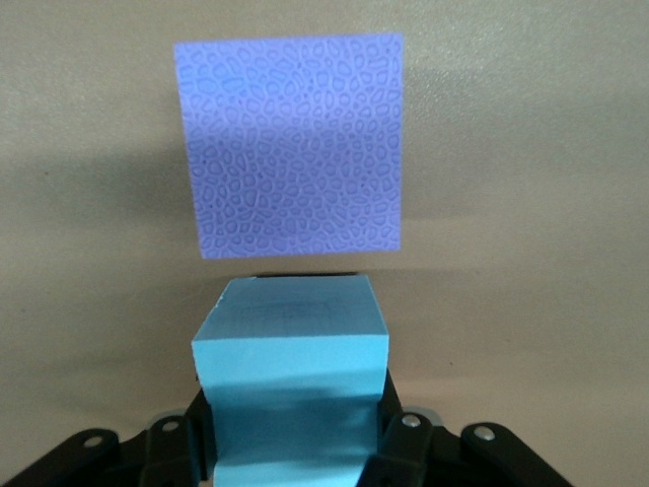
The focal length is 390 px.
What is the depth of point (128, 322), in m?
0.189
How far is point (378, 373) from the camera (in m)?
0.128
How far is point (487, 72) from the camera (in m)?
0.158
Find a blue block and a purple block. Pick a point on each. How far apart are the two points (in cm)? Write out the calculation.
Blue block: at (292, 380), depth ~ 12.8 cm
Purple block: at (294, 148), depth ~ 16.5 cm
Offset in the image plane ~ 8.5 cm
Depth offset = 16.5 - 12.8 = 3.7 cm
Distance = sqrt(offset in the image plane**2 + depth offset**2) = sqrt(8.5**2 + 3.7**2) = 9.3 cm
